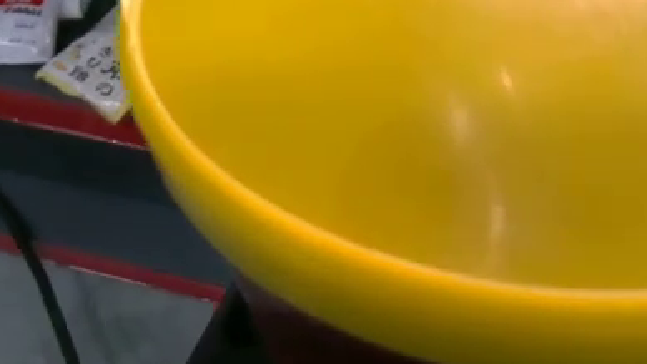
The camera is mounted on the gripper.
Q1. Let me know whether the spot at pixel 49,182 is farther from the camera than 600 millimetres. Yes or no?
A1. yes

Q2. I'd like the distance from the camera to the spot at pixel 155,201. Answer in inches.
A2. 41.8

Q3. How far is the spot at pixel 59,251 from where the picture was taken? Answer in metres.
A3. 1.027

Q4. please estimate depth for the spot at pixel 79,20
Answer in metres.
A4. 0.740

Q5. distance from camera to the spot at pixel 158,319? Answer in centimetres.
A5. 107.0

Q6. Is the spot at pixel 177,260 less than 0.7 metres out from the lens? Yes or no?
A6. no

